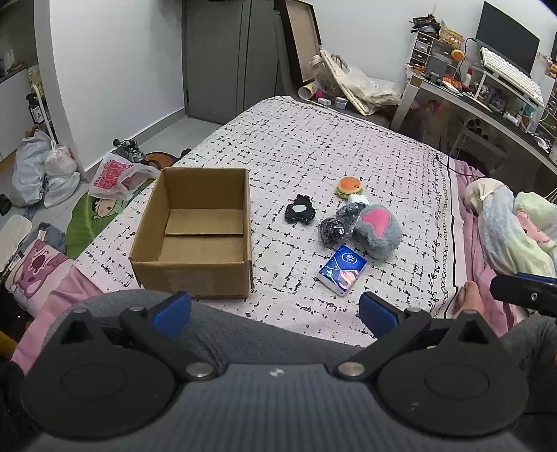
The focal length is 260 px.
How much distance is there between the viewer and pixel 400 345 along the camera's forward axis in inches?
2.69

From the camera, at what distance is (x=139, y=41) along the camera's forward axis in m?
1.029

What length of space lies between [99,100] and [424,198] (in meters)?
1.523

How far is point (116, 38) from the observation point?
878 mm

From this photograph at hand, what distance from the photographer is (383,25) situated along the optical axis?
0.864m

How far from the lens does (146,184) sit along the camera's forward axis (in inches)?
45.47

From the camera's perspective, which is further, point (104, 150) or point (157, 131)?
point (157, 131)

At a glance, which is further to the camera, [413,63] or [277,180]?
[413,63]

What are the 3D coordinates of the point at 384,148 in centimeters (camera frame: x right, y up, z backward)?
(32.4, 25.1, -70.2)

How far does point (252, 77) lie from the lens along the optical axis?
136.9cm

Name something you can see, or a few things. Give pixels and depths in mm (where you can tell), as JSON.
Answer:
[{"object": "cluttered desk", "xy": [487, 97]}, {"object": "burger-shaped squishy", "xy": [350, 185], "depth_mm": 521}, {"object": "blue tissue pack", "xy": [343, 269], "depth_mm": 390}, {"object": "empty cardboard box", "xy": [195, 236], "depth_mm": 440}, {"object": "patterned bedspread", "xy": [348, 153], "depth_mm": 669}, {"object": "pink bag", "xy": [115, 175], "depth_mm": 1066}]

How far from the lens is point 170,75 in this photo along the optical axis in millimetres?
1405

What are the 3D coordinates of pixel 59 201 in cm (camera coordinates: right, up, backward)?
(-117.2, 16.9, -102.9)

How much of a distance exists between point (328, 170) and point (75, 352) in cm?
59.9

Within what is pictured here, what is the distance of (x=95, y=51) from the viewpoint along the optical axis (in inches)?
32.28

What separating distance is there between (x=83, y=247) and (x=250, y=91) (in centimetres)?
128.2

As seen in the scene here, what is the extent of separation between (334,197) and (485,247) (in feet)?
1.205

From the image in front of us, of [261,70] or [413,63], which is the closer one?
[413,63]
